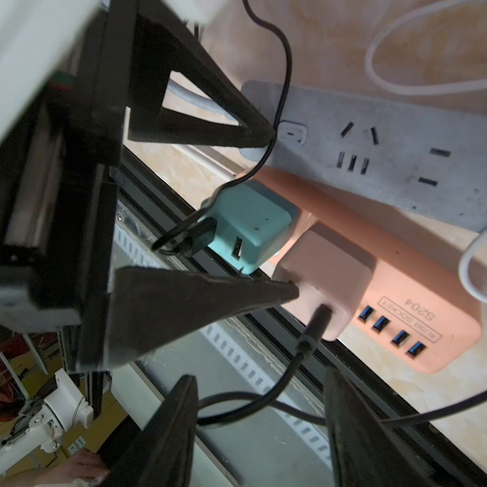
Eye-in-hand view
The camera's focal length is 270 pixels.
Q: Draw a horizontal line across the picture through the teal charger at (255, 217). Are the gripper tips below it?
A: Yes.
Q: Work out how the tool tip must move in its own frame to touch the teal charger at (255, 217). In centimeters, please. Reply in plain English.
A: Measured from the fingertips in gripper coordinates, the teal charger at (255, 217) lies 0.3 centimeters to the left, 3.2 centimeters up and 7.1 centimeters forward.
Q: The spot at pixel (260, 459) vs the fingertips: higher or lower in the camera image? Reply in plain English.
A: The spot at pixel (260, 459) is lower in the camera image.
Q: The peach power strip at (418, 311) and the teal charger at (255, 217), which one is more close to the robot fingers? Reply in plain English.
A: Pretty sure it's the teal charger.
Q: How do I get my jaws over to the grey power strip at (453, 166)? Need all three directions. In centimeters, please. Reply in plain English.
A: 8.5 centimeters to the right, 6.0 centimeters up and 5.9 centimeters forward to get there.
